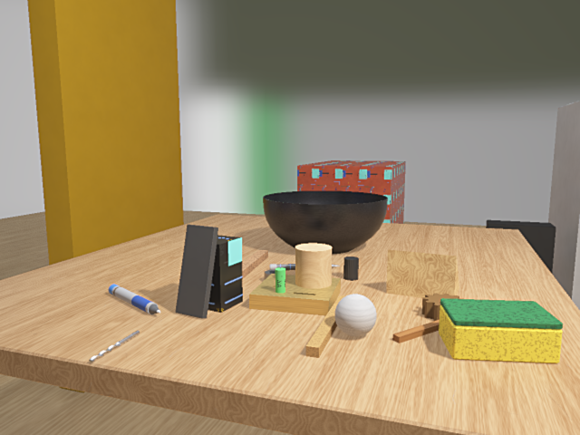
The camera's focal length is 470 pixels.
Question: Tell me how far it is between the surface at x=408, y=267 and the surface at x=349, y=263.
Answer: 98 millimetres

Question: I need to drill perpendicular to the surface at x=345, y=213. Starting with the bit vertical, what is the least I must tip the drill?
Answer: 86°

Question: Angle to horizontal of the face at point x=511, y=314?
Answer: 0°

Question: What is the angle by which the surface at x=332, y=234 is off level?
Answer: 60°

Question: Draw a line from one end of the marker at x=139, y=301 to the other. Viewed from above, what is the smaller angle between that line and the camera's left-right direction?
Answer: 46°

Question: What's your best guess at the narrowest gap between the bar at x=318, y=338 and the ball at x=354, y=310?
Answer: 4 millimetres

